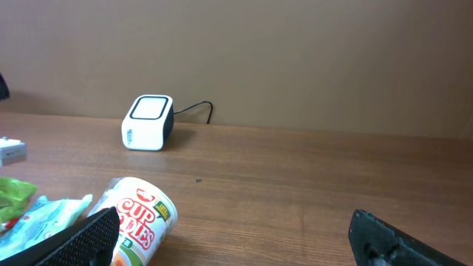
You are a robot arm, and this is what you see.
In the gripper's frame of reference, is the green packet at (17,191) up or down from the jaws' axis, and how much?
down 5.8 in
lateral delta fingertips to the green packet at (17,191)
left 12.4 in
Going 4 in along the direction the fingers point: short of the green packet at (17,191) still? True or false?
true
